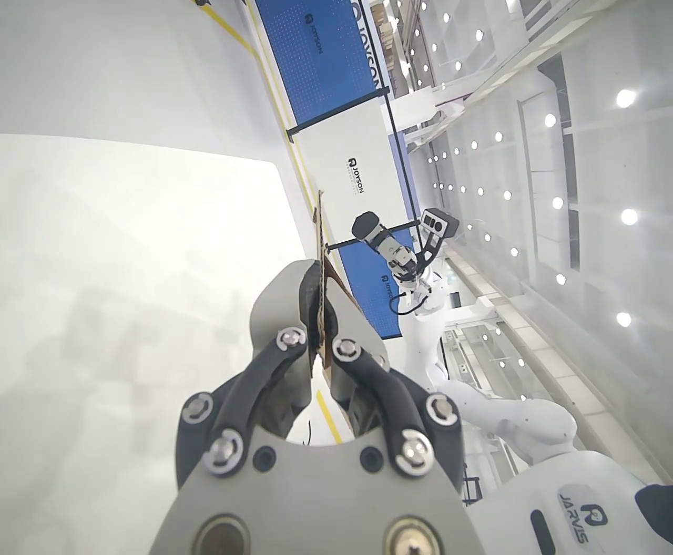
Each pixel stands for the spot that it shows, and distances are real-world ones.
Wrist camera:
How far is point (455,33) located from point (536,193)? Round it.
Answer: 3.4 metres
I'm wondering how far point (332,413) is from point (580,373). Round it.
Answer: 4.9 metres
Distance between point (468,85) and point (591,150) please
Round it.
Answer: 2.4 metres
